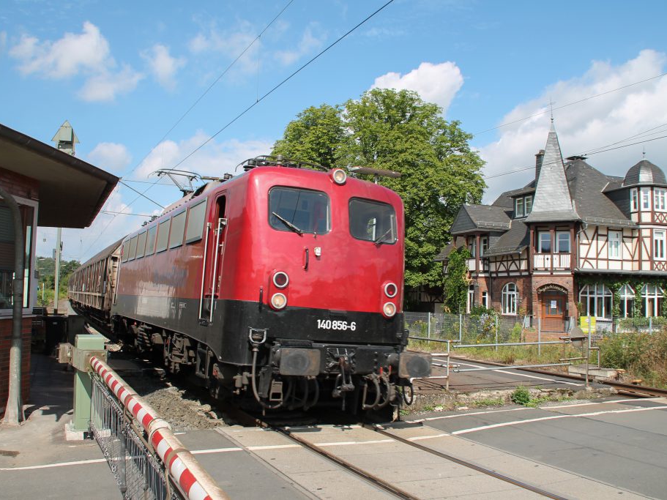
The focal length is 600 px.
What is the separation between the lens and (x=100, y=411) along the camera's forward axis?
6562 millimetres

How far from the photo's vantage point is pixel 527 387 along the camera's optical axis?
476 inches

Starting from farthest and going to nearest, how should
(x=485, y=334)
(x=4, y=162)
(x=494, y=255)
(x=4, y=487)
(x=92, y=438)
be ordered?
(x=494, y=255) → (x=485, y=334) → (x=4, y=162) → (x=92, y=438) → (x=4, y=487)

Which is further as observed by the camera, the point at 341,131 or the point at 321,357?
the point at 341,131

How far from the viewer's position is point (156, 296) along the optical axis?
11.6m

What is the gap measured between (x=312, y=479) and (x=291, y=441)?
62.9 inches

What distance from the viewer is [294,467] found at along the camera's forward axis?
6.18 m

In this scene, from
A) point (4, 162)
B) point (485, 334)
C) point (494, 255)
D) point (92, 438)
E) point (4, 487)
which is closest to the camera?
point (4, 487)

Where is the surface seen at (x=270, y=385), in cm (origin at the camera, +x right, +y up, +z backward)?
(-77, -166, -741)

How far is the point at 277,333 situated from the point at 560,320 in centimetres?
2949

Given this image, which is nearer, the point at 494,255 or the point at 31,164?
the point at 31,164

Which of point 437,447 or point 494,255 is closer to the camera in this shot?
point 437,447

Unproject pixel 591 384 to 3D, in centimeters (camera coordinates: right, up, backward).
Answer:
(571, -298, -1320)

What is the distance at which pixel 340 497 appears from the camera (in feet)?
17.4

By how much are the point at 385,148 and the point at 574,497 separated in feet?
106

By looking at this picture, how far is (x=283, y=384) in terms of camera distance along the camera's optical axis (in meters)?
7.83

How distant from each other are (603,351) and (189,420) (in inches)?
483

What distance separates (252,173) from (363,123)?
30.3 m

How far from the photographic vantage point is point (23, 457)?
647cm

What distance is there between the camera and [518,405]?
10.8 meters

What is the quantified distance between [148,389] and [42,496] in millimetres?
6382

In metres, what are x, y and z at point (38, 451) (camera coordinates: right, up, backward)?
(-3.25, -2.22, -6.71)

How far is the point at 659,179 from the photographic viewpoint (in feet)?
119
